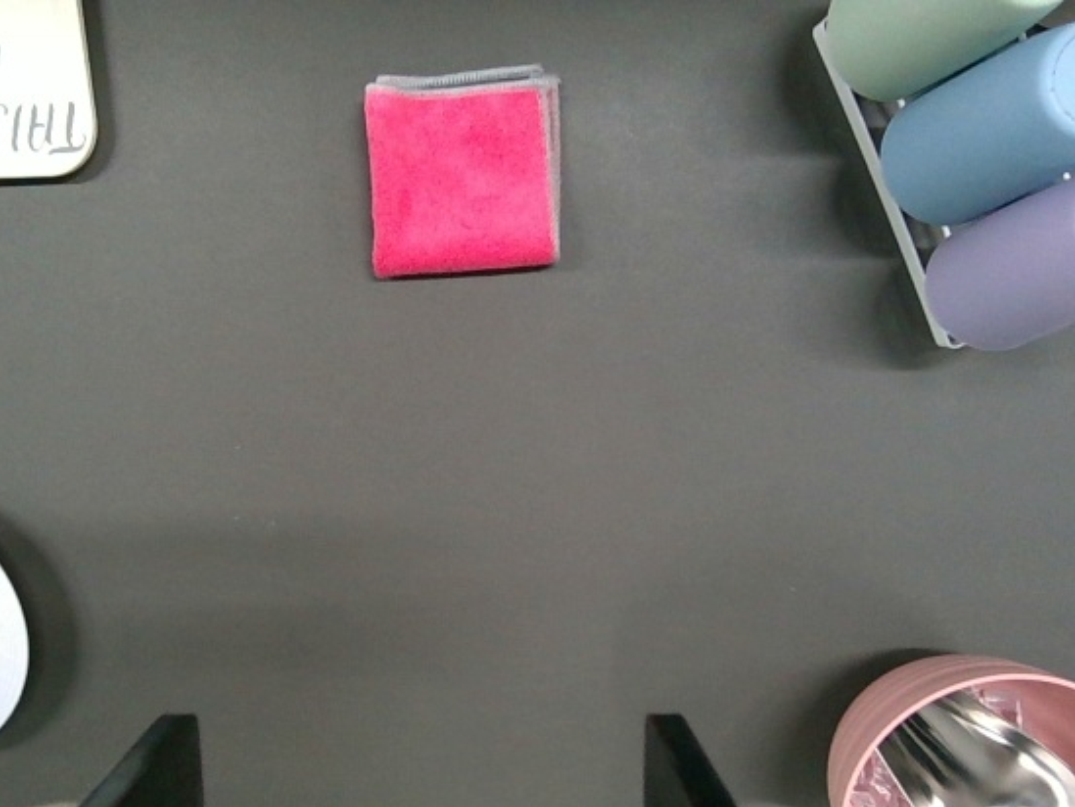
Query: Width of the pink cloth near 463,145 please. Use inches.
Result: Approximately 4.7 inches.
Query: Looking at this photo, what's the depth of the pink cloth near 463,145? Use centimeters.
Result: Approximately 47.7 centimeters.
